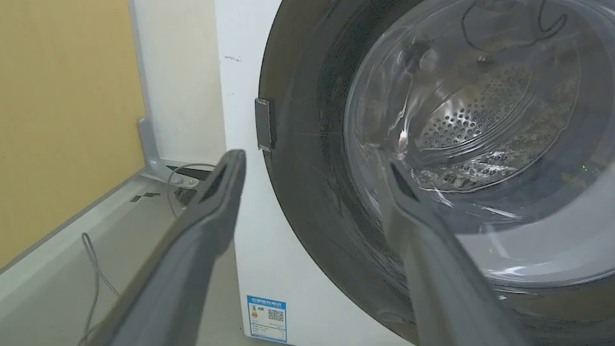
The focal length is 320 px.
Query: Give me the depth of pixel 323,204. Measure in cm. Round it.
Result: 41
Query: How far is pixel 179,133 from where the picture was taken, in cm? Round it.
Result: 106
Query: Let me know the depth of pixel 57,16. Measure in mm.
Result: 682
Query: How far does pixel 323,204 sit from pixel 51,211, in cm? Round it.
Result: 76
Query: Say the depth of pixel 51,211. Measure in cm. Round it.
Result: 79
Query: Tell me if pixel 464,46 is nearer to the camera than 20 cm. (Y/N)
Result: N.
